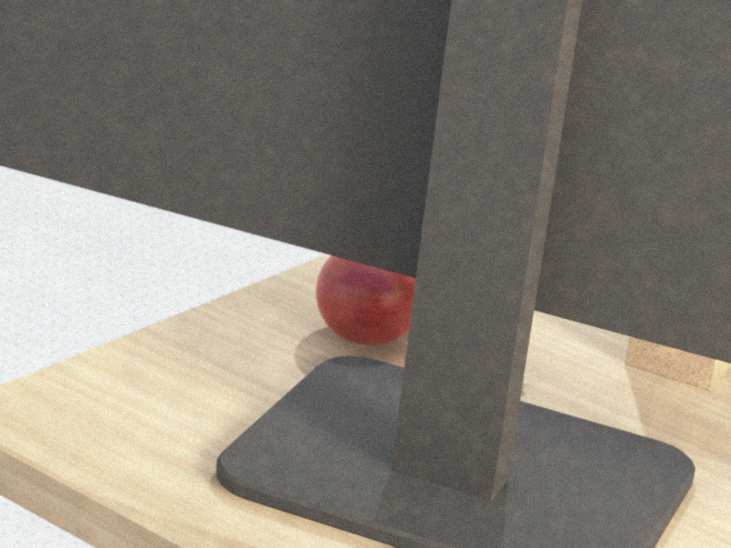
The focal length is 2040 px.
Operator: What depth would a depth sensor at the camera report for point column 259, row 500 (mm)? A rough figure will do. Answer in JSON.
Robot: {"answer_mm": 1018}
Operator: How far from the camera would you say point column 182, row 277 is (mm)? A rough figure will do. Answer in JSON.
Robot: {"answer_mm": 2729}
Operator: Estimate the camera's range to point column 154, row 127. Report lengths in mm. A rough figure will do. Answer in JSON.
Robot: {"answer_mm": 1064}
Operator: Under 800 millimeters from the camera, point column 405, row 398? Answer in JSON.
Robot: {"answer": false}
Operator: In terms of distance from the camera, does point column 402, row 367 exceed point column 438, row 89? Answer in JSON.
Robot: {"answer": true}
